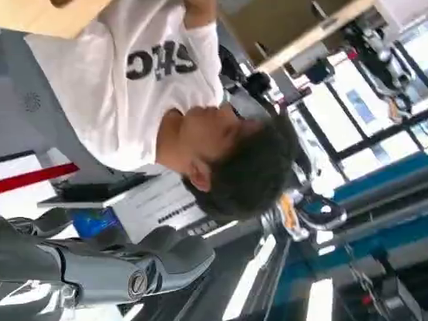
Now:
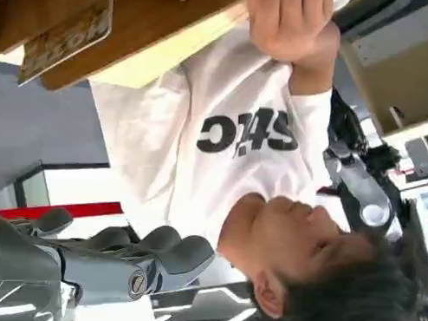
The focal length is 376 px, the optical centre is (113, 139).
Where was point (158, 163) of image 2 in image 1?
[102, 93]
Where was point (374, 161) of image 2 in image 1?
[253, 86]
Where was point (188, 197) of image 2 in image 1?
[129, 115]
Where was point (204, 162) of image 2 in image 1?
[134, 88]
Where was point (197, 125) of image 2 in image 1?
[122, 61]
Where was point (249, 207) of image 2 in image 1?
[172, 120]
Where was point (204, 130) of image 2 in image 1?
[129, 63]
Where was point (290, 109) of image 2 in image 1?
[187, 41]
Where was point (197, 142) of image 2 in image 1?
[126, 74]
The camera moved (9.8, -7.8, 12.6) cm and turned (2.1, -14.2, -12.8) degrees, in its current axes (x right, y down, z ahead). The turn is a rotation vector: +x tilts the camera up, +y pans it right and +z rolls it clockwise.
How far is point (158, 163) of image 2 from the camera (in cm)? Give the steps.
Match in image 1: (102, 93)
Lens distortion: small
With the camera's turn undone = (102, 93) rotated by (-2.1, 14.2, 12.8) degrees = (205, 115)
Disparity in y = 115 - 163 = -48 px
Pixels from centre = 115 - 139 = -24 px
Depth = (focal length * move down - pixels from centre * move ahead) / disparity = (376 * (-7.8) - (-24) * 12.6) / (-48) = (-2932.8 - (-302.4)) / (-48) = -2630.4 / (-48) = 54.8 cm
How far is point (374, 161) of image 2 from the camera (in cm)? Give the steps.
Match in image 1: (253, 86)
Lens distortion: small
With the camera's turn undone = (253, 86) rotated by (-2.1, 14.2, 12.8) degrees = (380, 142)
Disparity in y = 142 - 161 = -19 px
Pixels from centre = 142 - 139 = 3 px
Depth = (focal length * move down - pixels from centre * move ahead) / disparity = (376 * (-7.8) - 3 * 12.6) / (-19) = (-2932.8 - 37.8) / (-19) = -2970.6 / (-19) = 156.3 cm
